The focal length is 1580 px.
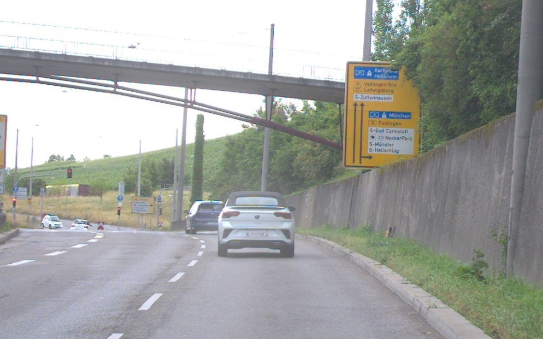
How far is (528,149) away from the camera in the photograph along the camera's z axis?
22.7m

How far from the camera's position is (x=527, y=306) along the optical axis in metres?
16.2

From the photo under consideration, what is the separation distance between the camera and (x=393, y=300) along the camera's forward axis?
21.0 meters

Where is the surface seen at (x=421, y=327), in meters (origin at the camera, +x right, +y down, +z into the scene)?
(1.62, 1.70, 17.08)

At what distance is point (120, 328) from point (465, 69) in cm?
2238

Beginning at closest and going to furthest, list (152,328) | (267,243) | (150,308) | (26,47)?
(152,328) → (150,308) → (267,243) → (26,47)

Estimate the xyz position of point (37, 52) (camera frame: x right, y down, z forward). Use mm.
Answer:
(-10020, -4966, 68212)

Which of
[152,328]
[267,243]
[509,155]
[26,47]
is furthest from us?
[26,47]

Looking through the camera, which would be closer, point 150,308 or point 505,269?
point 150,308

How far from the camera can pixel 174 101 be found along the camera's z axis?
71916mm

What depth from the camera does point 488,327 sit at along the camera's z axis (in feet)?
50.6

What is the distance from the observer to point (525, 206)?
2159 cm

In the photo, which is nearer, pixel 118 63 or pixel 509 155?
pixel 509 155

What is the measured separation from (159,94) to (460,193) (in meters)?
42.5

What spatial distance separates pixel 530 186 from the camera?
21.5 meters

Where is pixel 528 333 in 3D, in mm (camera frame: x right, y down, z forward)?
(2158, 1369, 13201)

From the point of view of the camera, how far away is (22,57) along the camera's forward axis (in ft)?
225

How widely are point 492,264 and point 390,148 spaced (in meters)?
32.8

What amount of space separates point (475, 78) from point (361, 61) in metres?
20.0

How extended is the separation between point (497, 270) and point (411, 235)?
14.0 m

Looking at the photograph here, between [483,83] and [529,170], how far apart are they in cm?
1585

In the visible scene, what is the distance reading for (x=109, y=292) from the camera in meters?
22.3
